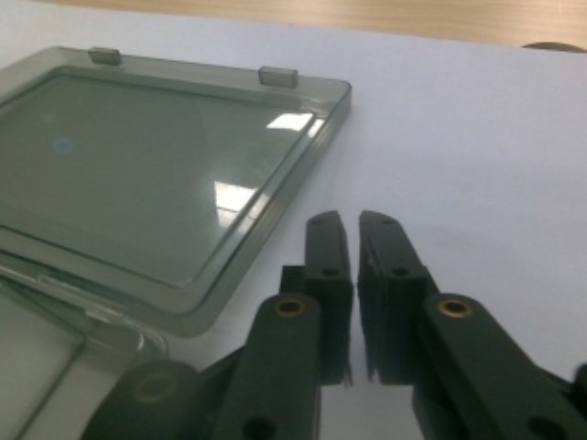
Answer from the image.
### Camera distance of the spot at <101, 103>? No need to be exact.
Approximately 0.22m.

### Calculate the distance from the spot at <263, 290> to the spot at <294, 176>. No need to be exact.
Approximately 0.05m.

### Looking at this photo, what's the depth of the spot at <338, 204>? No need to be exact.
Approximately 0.16m.

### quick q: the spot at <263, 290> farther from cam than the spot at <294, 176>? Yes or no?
No.

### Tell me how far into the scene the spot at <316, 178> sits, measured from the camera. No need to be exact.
Approximately 0.17m.

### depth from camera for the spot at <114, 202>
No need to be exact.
Approximately 0.17m.

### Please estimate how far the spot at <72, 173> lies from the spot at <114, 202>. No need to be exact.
Approximately 0.03m.

